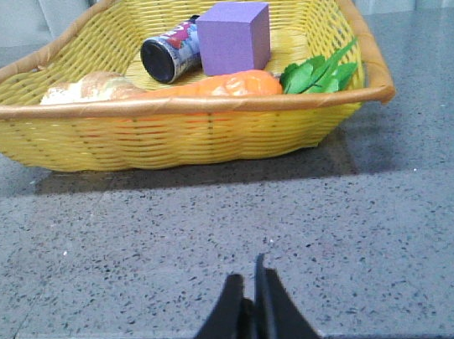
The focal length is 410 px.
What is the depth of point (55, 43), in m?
0.42
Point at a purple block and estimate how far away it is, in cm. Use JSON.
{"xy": [234, 36], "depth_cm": 41.4}
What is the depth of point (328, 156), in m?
0.30
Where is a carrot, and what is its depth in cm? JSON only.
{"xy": [219, 86], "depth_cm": 26.3}
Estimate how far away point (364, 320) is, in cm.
17.7
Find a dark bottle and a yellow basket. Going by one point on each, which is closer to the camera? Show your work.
Dark bottle: pixel (167, 57), depth: about 42.6 cm
Yellow basket: pixel (190, 134), depth: about 26.1 cm
Comparison: 26.1 < 42.6
Answer: yellow basket
